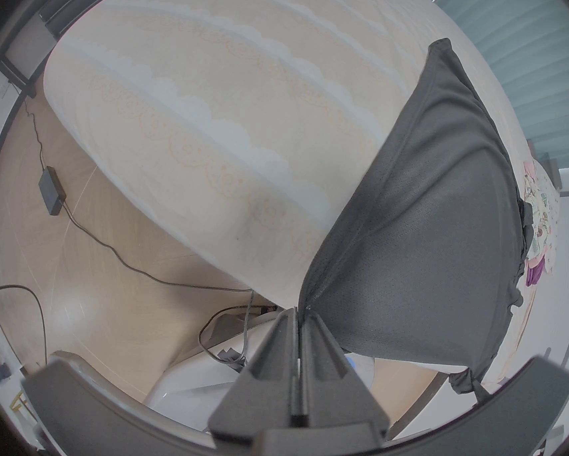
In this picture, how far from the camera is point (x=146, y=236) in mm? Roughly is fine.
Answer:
457mm
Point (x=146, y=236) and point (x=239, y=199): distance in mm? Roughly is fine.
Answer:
547mm
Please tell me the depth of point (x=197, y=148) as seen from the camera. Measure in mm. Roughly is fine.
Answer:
83mm
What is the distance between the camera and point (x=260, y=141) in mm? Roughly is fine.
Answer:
89mm
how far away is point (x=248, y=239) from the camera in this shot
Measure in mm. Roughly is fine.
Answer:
94mm
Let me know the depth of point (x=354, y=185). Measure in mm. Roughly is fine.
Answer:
101mm
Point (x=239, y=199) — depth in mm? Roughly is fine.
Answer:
90mm
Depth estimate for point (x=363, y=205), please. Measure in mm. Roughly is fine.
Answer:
101mm
